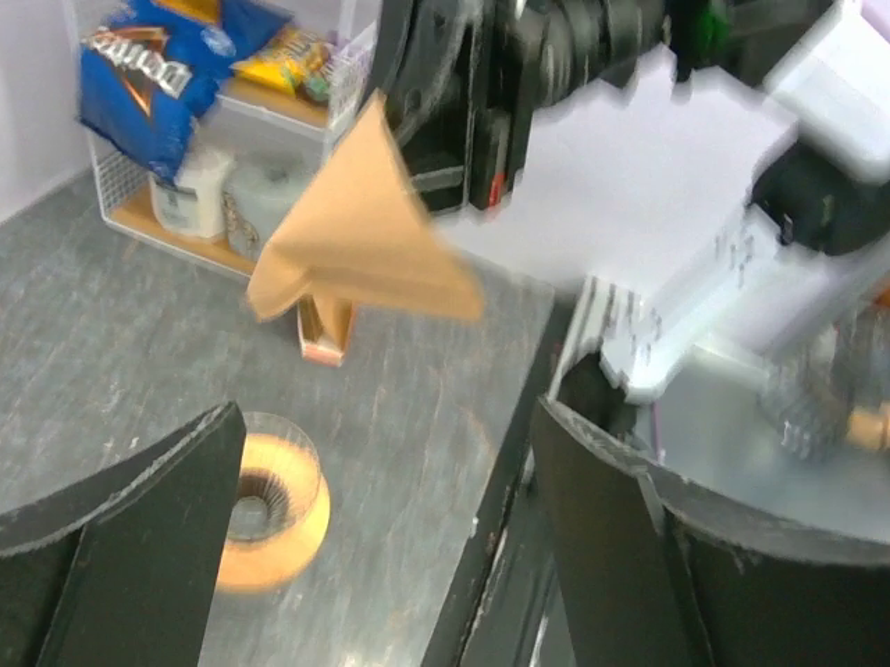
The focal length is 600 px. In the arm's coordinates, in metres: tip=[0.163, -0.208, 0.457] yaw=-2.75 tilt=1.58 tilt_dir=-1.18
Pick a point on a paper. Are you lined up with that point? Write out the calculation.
Paper: pixel (356, 253)
Spot straight below the gripper: below the picture
Gap right in the picture ≈ -0.008 m
Gap up in the picture ≈ 0.092 m
Picture right, in the arm's axes = (cos(yaw), sin(yaw)) = (cos(-2.75), sin(-2.75)) = (-0.924, -0.382)
Picture up, in the arm's axes = (-sin(yaw), cos(yaw)) = (0.382, -0.924)
Move = gap right × picture right + gap up × picture up = -0.008 × (-0.924, -0.382) + 0.092 × (0.382, -0.924) = (0.043, -0.082) m
New position = tip + move = (0.163, -0.208) + (0.043, -0.082) = (0.206, -0.290) m
Length of the move = √(0.043² + (-0.082)²) = 0.093 m
Lined up (within 0.02 m)? 0.093 ≥ 0.02, so no
